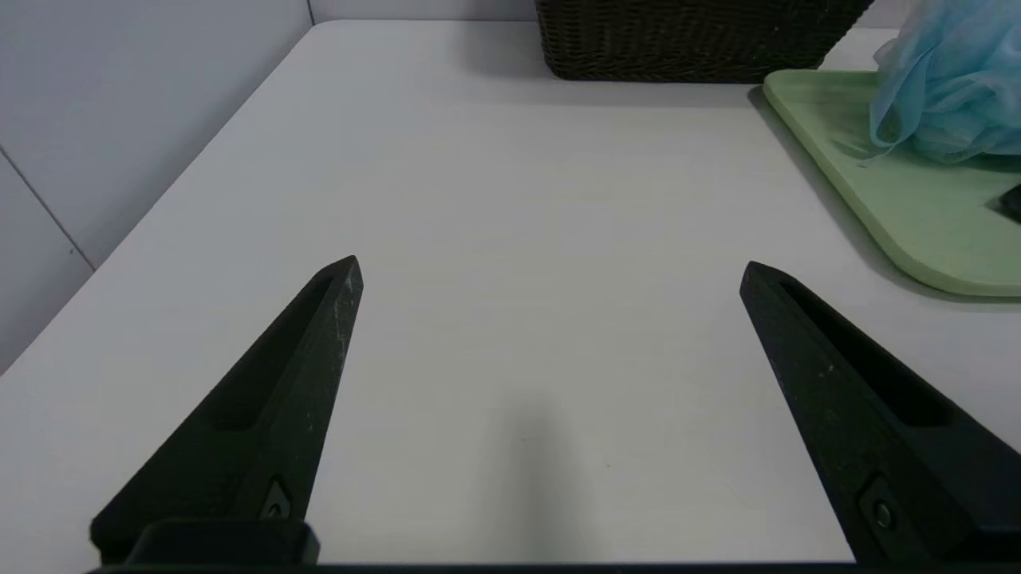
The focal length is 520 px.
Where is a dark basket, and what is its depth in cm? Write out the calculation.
Position in the image: (640, 41)
Opposite edges: (542, 41), (837, 41)
Size in pixels = 837 - 542 = 295 px
Actual size ~ 24.2 cm
Distance = focal length * actual size / size in pixels = 520 * 24.2 / 295 = 42.7 cm
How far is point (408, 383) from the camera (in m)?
0.221
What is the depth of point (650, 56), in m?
0.431
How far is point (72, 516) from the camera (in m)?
0.179
